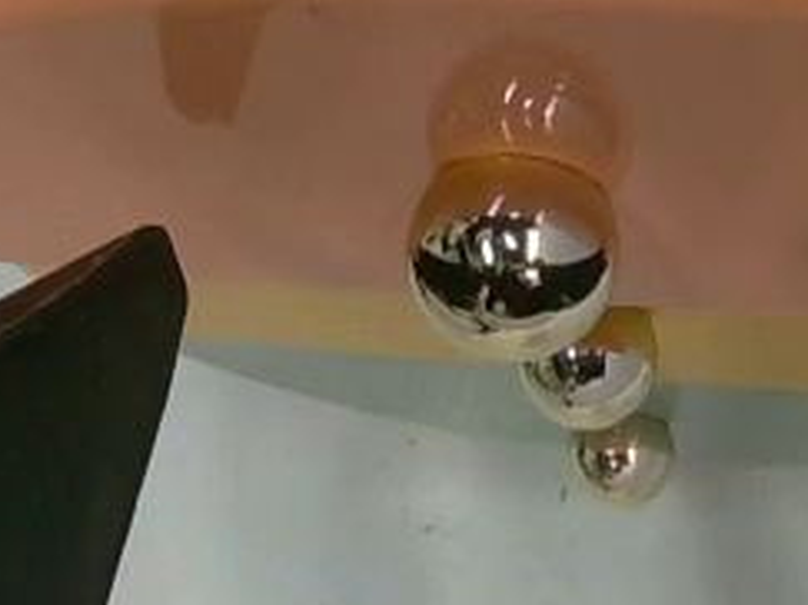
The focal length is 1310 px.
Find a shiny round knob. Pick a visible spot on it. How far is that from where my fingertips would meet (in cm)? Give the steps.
Where the fingertips would meet: pixel (504, 268), depth ≈ 14.9 cm
Shiny round knob: pixel (510, 234), depth ≈ 13.8 cm
Forward = object depth - fingertip depth = 13.8 - 14.9 = -1.1 cm
Right of the fingertips ≈ 0.1 cm
Down from the fingertips ≈ -0.5 cm
Distance = sqrt(forward^2 + right^2 + down^2) = sqrt((-1.1)^2 + 0.1^2 + (-0.5)^2) = 1.2 cm
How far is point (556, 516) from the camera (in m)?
0.331
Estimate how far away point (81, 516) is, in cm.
12.0
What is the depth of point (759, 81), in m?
0.122
